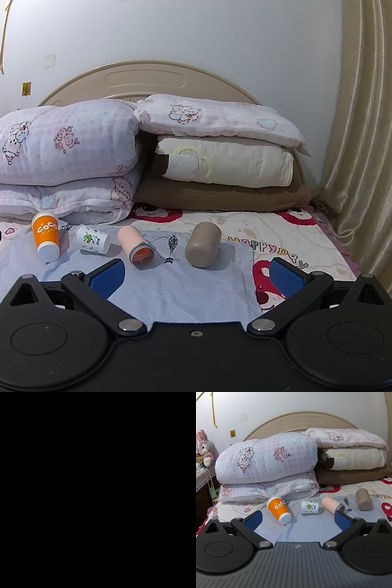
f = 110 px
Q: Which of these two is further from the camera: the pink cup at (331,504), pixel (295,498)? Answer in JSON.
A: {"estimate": "pixel (295,498)"}
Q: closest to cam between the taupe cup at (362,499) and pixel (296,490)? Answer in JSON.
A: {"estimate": "taupe cup at (362,499)"}
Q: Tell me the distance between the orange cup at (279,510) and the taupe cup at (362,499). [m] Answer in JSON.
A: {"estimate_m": 0.395}
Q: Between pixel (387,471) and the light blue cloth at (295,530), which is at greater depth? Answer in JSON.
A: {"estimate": "pixel (387,471)"}
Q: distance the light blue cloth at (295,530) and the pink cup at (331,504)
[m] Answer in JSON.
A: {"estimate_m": 0.198}
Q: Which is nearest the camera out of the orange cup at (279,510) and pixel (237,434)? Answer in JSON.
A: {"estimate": "orange cup at (279,510)"}
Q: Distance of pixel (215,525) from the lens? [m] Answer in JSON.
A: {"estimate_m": 0.075}
